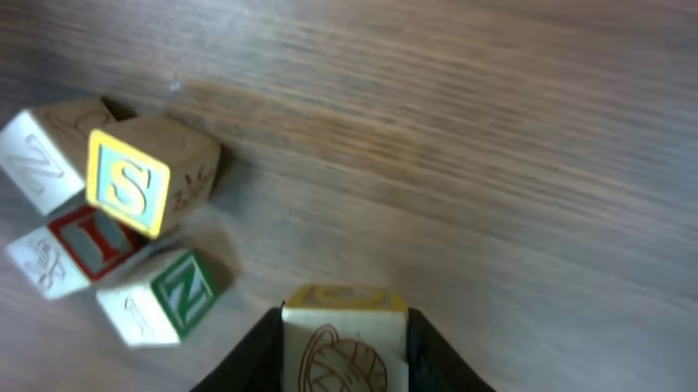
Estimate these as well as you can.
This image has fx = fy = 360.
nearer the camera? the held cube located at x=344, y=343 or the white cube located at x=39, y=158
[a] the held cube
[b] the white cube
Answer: a
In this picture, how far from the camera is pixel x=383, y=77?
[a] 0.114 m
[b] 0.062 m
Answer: a
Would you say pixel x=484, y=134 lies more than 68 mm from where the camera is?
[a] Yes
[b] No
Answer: a
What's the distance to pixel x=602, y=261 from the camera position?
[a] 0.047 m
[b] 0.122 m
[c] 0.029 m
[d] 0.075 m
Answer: b
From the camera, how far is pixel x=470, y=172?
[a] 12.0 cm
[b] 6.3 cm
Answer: a
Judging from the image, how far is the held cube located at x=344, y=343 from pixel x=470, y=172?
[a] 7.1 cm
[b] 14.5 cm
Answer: a
